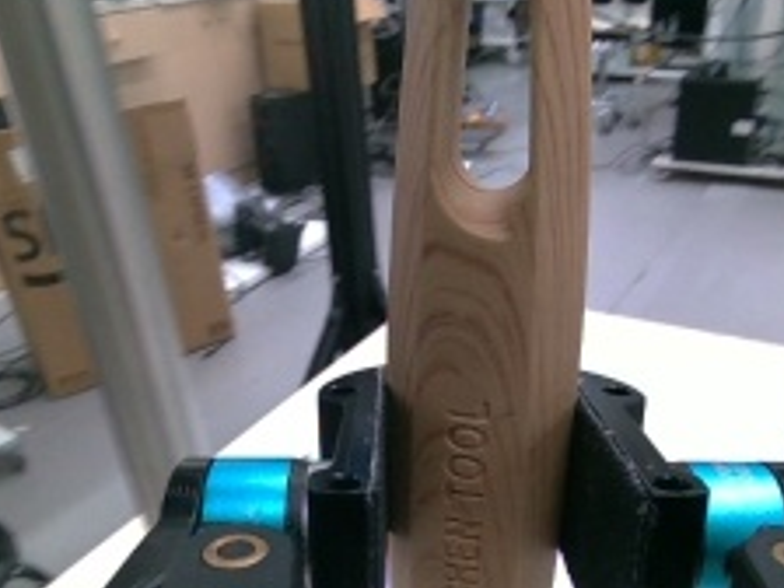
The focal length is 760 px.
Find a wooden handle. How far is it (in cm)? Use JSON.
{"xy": [488, 246], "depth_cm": 8.8}
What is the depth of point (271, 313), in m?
2.35
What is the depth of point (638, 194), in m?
3.07
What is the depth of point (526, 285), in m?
0.09
